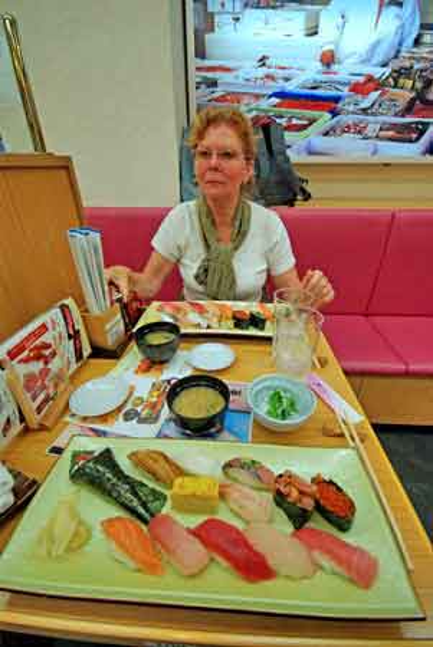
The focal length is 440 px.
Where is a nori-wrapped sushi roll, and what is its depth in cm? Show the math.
Pixel: (110, 480)
Edges: (74, 453), (153, 515)
Size in pixels = √((153 - 74)² + (515 - 453)²) = 100 px
Physical size ≈ 7.9 cm
Depth = focal length × physical size / size in pixels = 440 × 7.9 / 100 = 34.8 cm
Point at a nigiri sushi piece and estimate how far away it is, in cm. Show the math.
Pixel: (340, 555)
Edges: (295, 531), (376, 577)
Size in pixels = √((376 - 295)² + (577 - 531)²) = 93 px
Physical size ≈ 6.5 cm
Depth = focal length × physical size / size in pixels = 440 × 6.5 / 93 = 30.8 cm
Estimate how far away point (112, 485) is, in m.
0.35
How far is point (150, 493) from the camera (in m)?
0.35
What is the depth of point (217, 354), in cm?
52.0
